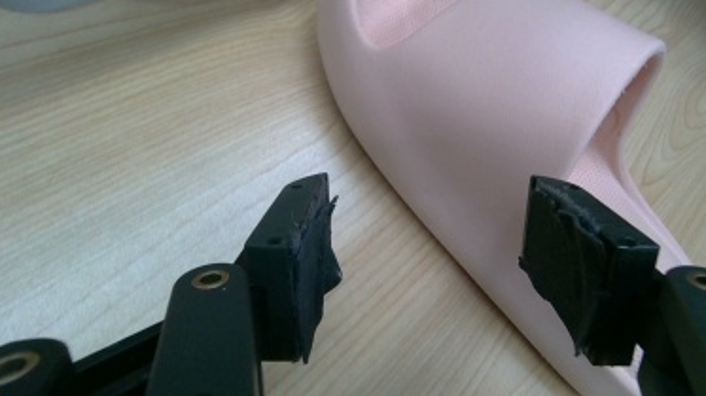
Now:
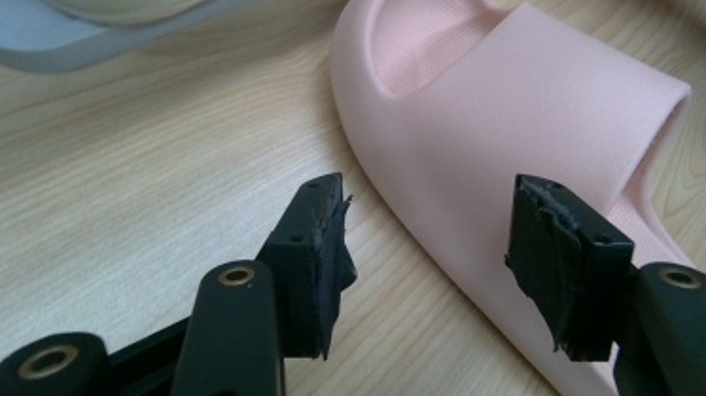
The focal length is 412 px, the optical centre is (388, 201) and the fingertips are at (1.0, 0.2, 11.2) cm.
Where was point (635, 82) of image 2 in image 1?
[608, 36]
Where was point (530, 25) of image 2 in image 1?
out of view
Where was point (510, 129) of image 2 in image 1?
[488, 80]
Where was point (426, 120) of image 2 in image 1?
[409, 70]
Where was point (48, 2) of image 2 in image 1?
out of view
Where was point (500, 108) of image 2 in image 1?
[480, 60]
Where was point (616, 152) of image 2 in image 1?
[587, 100]
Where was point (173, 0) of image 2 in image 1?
out of view
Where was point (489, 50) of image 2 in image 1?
[471, 5]
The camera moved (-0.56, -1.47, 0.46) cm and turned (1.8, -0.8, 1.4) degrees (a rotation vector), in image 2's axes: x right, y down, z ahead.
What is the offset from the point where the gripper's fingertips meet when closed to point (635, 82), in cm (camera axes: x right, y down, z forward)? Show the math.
Match in image 1: (608, 36)
Lens distortion: small
With the camera's turn undone = (608, 36) rotated by (-1.8, 0.8, -1.4) degrees = (609, 44)
Parallax in y = 44 - 82 = -38 px
Pixels from centre = 44 - 201 = -157 px
Depth = (focal length * move down - pixels from centre * move ahead) / parallax = (412 * (-1.47) - (-157) * 0.46) / (-38) = (-605.64 - (-72.22)) / (-38) = -533.42 / (-38) = 14.0 cm
Right of the camera = (x - centre x) * depth / focal length = (635 - 388) * 14.0 / 412 = 8.4 cm
Down from the camera = (y - centre y) * depth / focal length = (82 - 201) * 14.0 / 412 = -4.0 cm
Offset = (right, down, depth) - fingertips = (8.4, -4.0, 14.0) - (1.0, 0.2, 11.2) = (7.4, -4.2, 2.8) cm
Is that point where the fingertips would close? no
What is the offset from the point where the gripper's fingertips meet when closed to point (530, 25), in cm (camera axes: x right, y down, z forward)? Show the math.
Match in image 1: out of view, so can't triangulate
Depth by eye: about 15.9 cm
Right of the camera = (x - centre x) * depth / focal length = (530 - 388) * 15.9 / 412 = 5.5 cm
Down from the camera = (y - centre y) * depth / focal length = (25 - 201) * 15.9 / 412 = -6.8 cm
Offset = (right, down, depth) - fingertips = (5.5, -6.8, 15.9) - (1.0, 0.2, 11.2) = (4.5, -7.0, 4.7) cm
Is that point where the fingertips would close? no
